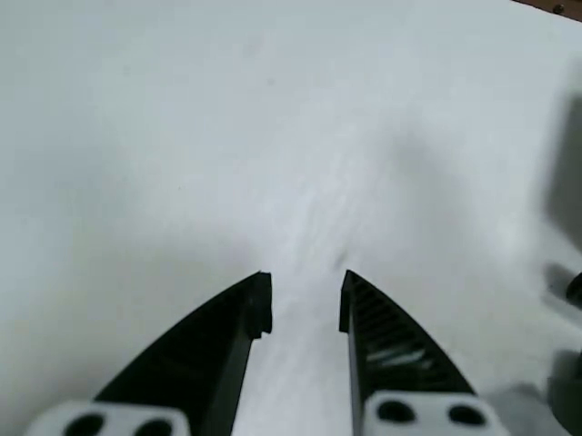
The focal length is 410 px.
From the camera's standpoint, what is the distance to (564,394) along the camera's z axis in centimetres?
17.7

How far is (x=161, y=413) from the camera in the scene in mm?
73

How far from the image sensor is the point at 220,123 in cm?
24.3

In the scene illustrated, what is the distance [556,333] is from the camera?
0.191m

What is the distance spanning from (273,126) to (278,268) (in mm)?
91

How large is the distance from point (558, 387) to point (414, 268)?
0.078 metres

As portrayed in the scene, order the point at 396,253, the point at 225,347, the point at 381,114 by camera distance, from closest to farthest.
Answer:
the point at 225,347, the point at 396,253, the point at 381,114

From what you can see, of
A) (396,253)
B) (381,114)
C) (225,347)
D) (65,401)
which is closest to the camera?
(225,347)

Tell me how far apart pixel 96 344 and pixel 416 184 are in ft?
0.580

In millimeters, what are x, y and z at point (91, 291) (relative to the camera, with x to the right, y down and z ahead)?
(-91, 33, 187)

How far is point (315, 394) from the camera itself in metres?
0.170

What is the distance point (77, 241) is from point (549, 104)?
0.293 meters

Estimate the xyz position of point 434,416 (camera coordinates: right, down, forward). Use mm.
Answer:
(25, 35, 72)

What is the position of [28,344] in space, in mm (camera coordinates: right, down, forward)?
(-111, 54, 174)

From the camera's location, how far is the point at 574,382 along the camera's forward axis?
18.0cm

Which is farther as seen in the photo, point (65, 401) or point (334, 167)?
point (334, 167)

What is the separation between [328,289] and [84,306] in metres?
0.111

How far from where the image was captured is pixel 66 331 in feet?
0.582

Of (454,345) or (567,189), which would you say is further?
(567,189)

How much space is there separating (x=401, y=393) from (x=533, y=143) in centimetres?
22.7

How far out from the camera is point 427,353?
0.304ft

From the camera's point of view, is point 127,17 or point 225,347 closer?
point 225,347

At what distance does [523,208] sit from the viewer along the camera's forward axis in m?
0.226
